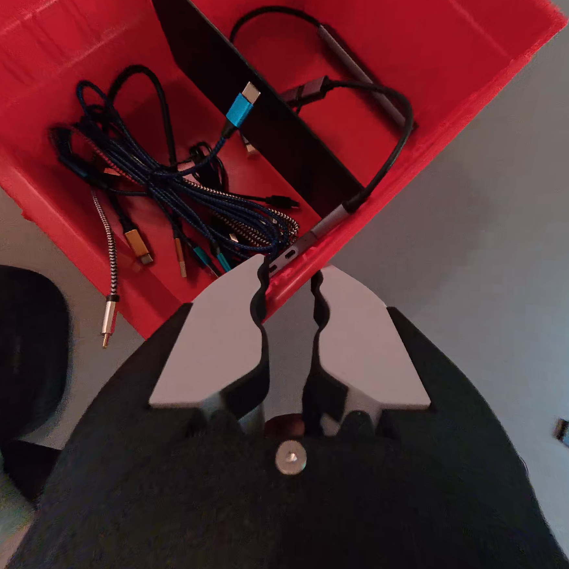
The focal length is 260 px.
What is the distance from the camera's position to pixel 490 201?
0.784ft

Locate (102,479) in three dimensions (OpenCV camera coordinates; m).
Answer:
(-0.034, 0.037, 0.052)

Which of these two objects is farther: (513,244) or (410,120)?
(513,244)

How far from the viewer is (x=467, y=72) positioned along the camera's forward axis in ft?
0.591

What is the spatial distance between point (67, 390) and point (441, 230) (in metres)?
0.329

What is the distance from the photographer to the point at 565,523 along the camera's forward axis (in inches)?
8.62

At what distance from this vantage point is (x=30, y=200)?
160mm

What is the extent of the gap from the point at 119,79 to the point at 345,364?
240mm

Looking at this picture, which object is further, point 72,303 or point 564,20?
point 72,303

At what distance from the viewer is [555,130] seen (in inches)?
9.88

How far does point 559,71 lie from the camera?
25.7 centimetres

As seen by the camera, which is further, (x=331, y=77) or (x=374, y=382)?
(x=331, y=77)

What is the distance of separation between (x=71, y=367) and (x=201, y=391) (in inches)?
7.68

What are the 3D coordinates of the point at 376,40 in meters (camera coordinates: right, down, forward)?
(0.077, -0.203, 0.210)

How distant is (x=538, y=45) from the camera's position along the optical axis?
0.467 feet

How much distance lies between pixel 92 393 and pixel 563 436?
38.7 cm

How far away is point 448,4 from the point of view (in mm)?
166
